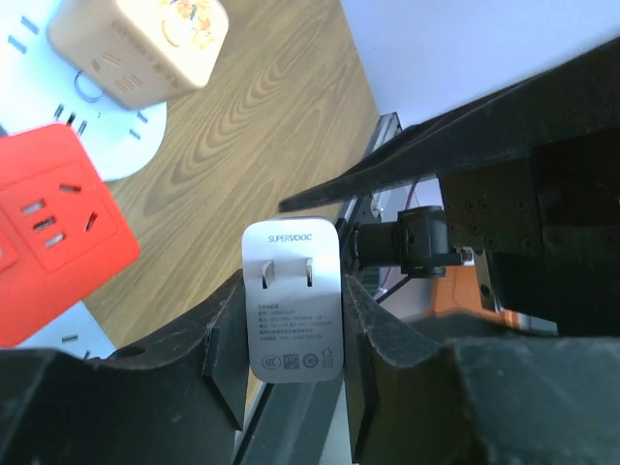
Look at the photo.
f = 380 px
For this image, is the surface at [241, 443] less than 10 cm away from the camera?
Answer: no
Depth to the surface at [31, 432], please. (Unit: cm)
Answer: It's about 3.6 cm away.
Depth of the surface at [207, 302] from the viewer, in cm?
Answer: Its depth is about 10.9 cm.
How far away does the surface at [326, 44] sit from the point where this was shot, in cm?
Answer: Roughly 52.0 cm from the viewpoint.
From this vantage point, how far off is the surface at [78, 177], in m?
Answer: Approximately 0.138 m.
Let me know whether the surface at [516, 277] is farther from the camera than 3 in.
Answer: yes
